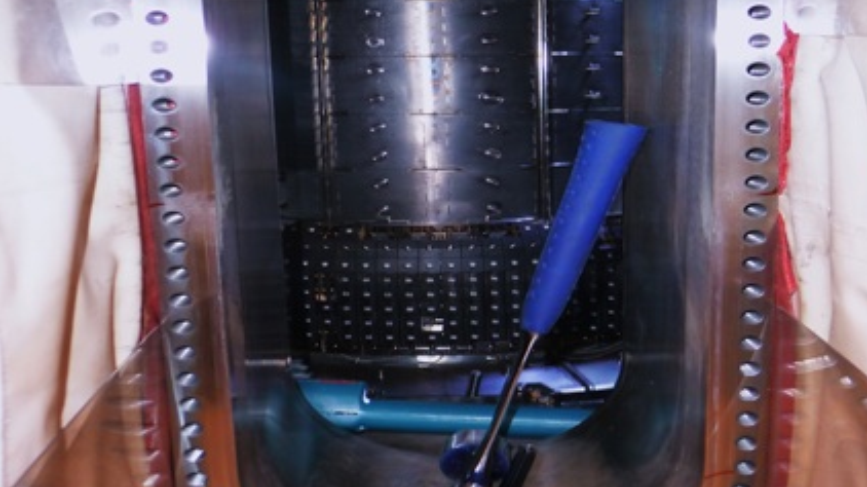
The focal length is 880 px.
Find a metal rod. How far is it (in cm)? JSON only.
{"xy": [500, 411], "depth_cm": 92.0}
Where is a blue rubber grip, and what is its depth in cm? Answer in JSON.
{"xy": [580, 218], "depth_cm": 89.2}
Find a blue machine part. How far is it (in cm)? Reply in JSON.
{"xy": [428, 411], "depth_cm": 125.3}
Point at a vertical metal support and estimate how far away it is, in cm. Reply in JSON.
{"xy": [543, 79], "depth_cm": 154.9}
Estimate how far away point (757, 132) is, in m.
0.77
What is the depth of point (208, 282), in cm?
76.5
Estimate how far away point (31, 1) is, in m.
0.69
